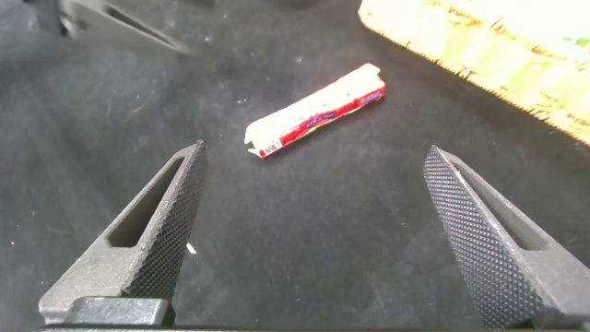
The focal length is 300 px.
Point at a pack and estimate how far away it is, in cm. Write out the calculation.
Pixel: (315, 111)
Endpoints: (307, 96), (321, 125)
Span in the image = sqrt((321 - 307)**2 + (125 - 96)**2) = 32 px
True span ~ 2.9 cm
Distance = focal length * true span / span in the image = 300 * 2.9 / 32 = 27.2 cm
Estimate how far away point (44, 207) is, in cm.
30.9
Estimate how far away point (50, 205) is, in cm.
31.0
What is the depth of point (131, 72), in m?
0.35
